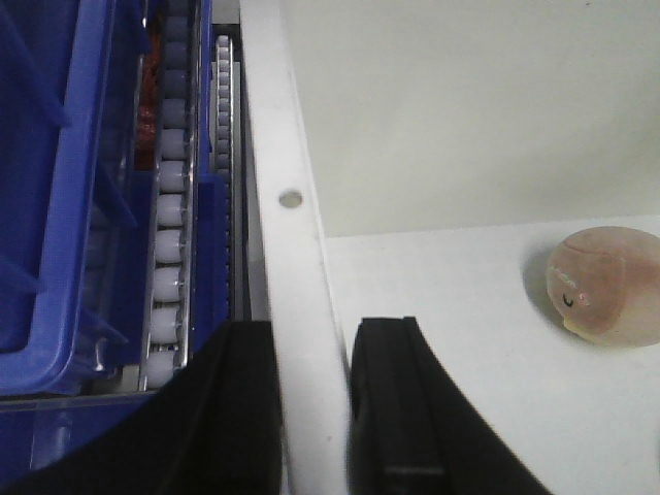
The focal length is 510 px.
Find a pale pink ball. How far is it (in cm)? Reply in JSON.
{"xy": [605, 284], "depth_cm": 32.0}
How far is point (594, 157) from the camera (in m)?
0.350
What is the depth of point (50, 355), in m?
0.248
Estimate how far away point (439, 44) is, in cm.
24.8
